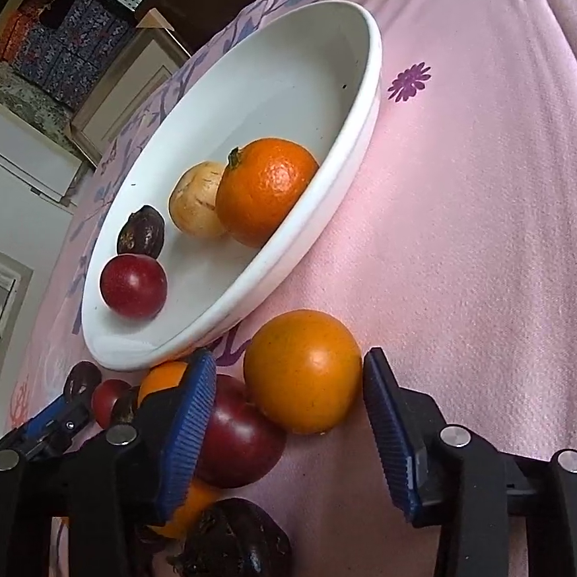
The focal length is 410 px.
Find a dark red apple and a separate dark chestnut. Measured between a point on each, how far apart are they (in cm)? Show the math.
Dark red apple: at (131, 280), depth ≈ 20.5 cm
Separate dark chestnut: at (234, 558), depth ≈ 9.9 cm
Difference in the image plane ≈ 10.4 cm
Depth difference = 20.5 - 9.9 = 10.6 cm
Total distance = √(difference in the image plane² + depth difference²) = √(10.4² + 10.6²) = 14.8 cm
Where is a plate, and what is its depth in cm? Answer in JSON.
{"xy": [300, 78], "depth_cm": 24.6}
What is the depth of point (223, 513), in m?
0.114
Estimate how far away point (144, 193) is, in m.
0.324
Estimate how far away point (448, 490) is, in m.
0.063
